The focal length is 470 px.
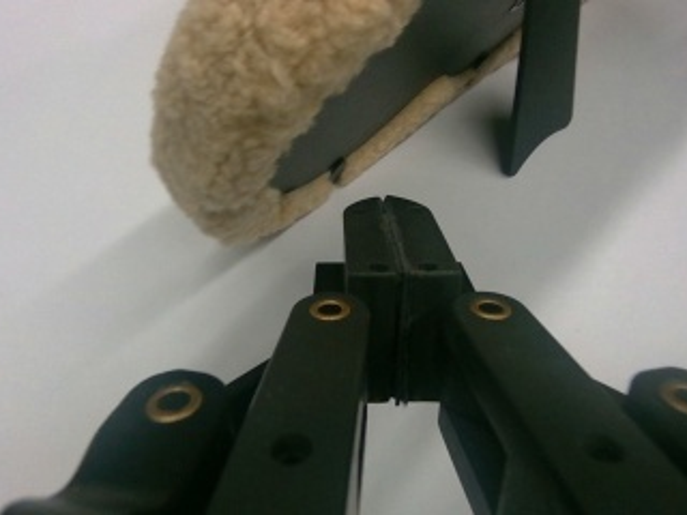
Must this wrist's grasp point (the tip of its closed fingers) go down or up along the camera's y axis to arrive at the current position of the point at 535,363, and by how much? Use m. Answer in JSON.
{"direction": "down", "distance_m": 0.020}

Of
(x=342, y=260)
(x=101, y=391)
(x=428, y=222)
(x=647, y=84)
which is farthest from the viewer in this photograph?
(x=647, y=84)

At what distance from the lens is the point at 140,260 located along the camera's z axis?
17.2 centimetres

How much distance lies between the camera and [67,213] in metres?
0.179

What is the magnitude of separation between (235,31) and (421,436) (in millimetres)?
126

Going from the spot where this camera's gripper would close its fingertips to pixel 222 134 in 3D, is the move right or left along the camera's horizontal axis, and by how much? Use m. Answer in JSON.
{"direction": "left", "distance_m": 0.032}

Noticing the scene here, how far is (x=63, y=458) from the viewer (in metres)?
0.139

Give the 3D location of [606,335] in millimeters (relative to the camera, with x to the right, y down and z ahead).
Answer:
(98, 29, 171)

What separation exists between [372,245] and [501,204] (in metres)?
0.116

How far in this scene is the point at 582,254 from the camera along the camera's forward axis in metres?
0.187

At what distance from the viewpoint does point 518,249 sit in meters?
0.185

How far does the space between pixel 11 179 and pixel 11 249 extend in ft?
0.109

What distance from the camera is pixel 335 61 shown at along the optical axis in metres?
0.088

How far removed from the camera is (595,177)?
0.207 metres

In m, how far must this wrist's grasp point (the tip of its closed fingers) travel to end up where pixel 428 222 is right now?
0.014

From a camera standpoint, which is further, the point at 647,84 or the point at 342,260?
the point at 647,84

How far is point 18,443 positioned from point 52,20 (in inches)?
7.85

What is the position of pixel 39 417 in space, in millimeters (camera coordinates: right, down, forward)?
(-93, 49, 144)

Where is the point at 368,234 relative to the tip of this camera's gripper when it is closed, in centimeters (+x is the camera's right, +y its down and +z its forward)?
(-0.1, 0.0, -0.4)

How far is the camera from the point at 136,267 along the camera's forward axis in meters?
0.171

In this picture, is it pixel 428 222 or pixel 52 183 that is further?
pixel 52 183

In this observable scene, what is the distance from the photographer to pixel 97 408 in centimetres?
14.6

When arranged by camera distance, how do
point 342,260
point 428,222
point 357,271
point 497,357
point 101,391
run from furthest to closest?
point 342,260, point 101,391, point 428,222, point 357,271, point 497,357

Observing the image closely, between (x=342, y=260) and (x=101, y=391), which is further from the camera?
(x=342, y=260)

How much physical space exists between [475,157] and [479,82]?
50 mm

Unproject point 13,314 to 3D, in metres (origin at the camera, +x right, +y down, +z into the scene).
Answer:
(-0.112, 0.019, 0.159)
